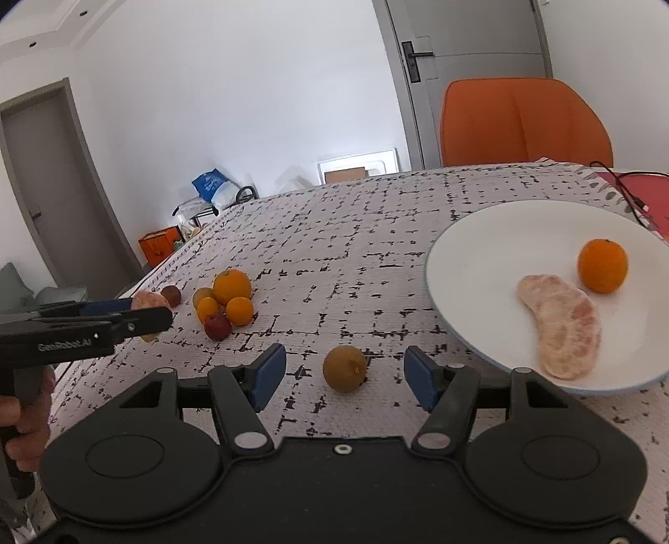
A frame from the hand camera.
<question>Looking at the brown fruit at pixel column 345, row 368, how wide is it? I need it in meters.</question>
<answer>0.026 m.</answer>
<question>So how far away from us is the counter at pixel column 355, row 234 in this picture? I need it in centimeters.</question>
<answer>34.0 cm.</answer>
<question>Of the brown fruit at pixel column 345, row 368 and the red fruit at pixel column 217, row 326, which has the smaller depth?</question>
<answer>The brown fruit.</answer>
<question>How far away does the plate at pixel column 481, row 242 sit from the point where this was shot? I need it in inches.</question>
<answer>9.2 in.</answer>
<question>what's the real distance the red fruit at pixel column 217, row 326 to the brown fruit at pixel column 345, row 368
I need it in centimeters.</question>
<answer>12.9 cm.</answer>
